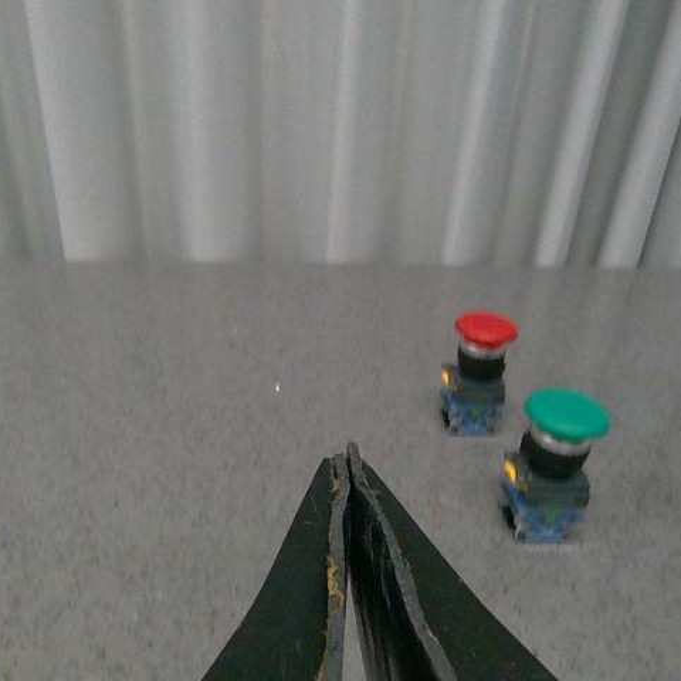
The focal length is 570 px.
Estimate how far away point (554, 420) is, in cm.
26.8
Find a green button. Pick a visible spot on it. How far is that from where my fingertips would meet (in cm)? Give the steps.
Where the fingertips would meet: at (331, 468), depth ~ 10.2 cm
Green button: at (568, 414), depth ~ 27.1 cm
Forward = object depth - fingertip depth = 27.1 - 10.2 = 16.9 cm
Right of the fingertips ~ 12.9 cm
Down from the fingertips ~ 1.0 cm
Distance = sqrt(forward**2 + right**2 + down**2) = sqrt(16.9**2 + 12.9**2 + 1.0**2) = 21.3 cm
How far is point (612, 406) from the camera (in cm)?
41.1
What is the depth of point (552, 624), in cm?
25.3
